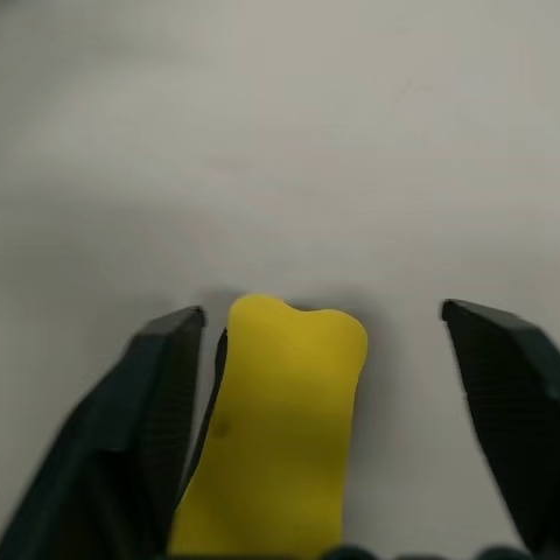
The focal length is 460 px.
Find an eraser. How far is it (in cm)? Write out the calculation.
Position in the image: (284, 431)
Edges: (209, 424), (348, 452)
Span in pixels = sqrt((348 - 209)^2 + (452 - 424)^2) = 142 px
Physical span ≈ 3.4 cm
Depth = focal length * physical span / span in pixels = 460 * 3.4 / 142 = 11.0 cm
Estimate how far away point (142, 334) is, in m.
0.079
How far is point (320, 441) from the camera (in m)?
0.111
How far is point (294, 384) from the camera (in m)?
0.116
